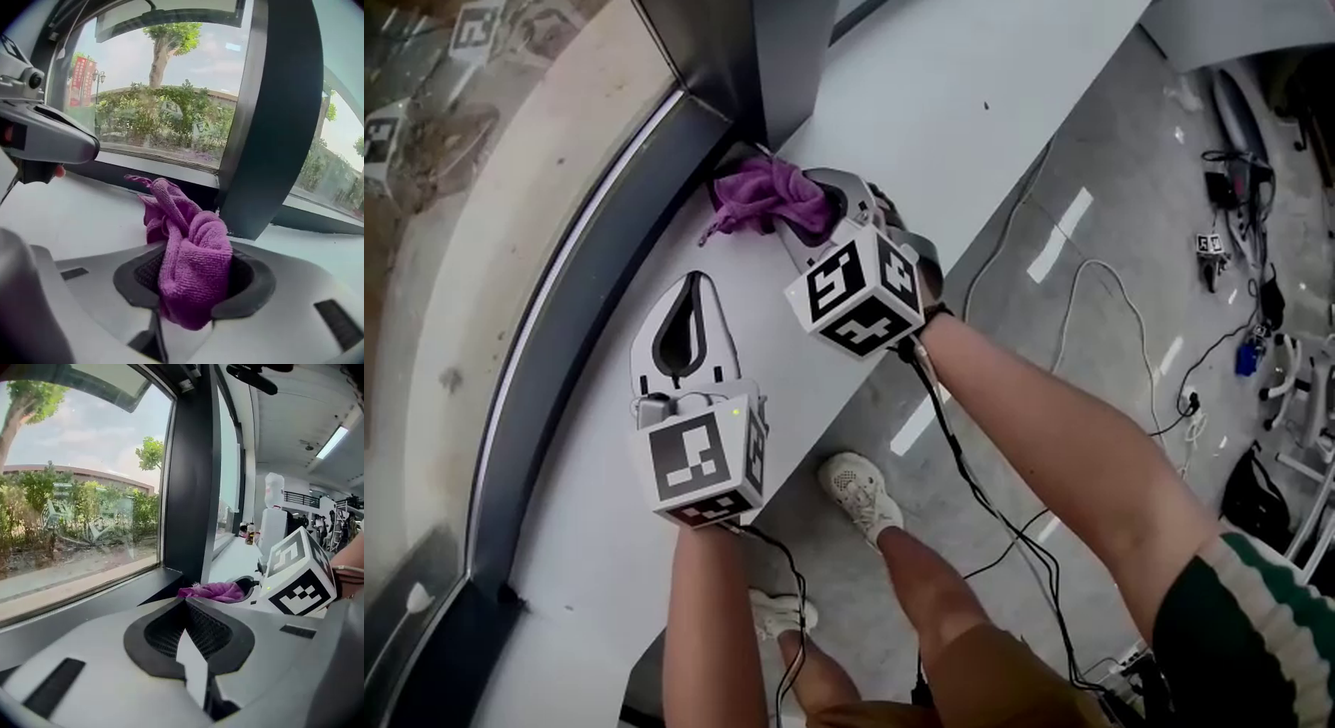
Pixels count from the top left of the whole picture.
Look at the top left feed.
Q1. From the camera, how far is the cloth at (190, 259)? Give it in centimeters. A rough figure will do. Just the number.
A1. 7

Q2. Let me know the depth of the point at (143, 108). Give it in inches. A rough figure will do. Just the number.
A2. 9

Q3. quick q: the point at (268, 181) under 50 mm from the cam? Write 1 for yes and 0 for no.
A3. 0

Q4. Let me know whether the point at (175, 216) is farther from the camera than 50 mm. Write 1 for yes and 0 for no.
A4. 1

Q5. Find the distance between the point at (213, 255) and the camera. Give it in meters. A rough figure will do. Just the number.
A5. 0.06

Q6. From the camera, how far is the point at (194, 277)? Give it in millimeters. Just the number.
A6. 59

